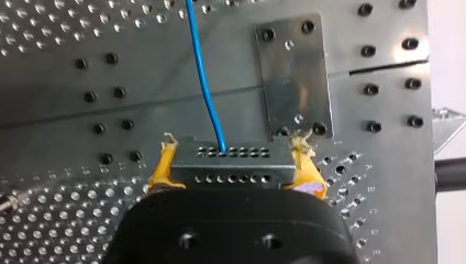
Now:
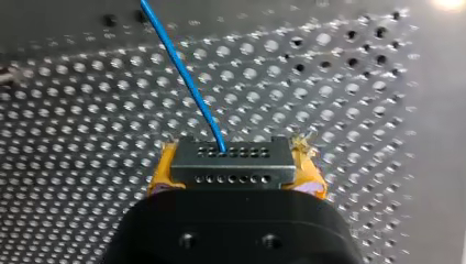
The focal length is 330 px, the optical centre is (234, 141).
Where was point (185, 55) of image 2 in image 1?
hidden
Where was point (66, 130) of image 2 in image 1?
[57, 250]
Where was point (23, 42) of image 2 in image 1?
[22, 173]
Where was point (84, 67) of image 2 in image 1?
[77, 195]
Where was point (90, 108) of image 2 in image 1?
[81, 231]
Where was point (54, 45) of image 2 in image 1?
[50, 177]
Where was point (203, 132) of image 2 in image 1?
hidden
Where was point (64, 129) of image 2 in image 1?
[55, 250]
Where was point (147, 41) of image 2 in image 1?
[136, 174]
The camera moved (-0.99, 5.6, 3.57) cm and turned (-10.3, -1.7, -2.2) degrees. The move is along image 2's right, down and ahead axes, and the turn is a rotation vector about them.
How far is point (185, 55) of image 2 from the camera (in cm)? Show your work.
In image 1: hidden, so can't triangulate
Depth by eye ~ 28.1 cm
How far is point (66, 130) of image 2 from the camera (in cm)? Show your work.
In image 1: (57, 250)
Lens distortion: small
Corrected for the turn = (57, 250) rotated by (10.3, 1.7, 2.2) degrees = (73, 180)
Shift in y = 180 - 130 = 50 px
Pixels from centre = 180 - 141 = 39 px
Depth = (focal length * move down - pixels from centre * move ahead) / shift = (330 * 5.6 - 39 * 3.57) / 50 = (1848 - 139.23) / 50 = 1708.77 / 50 = 34.2 cm
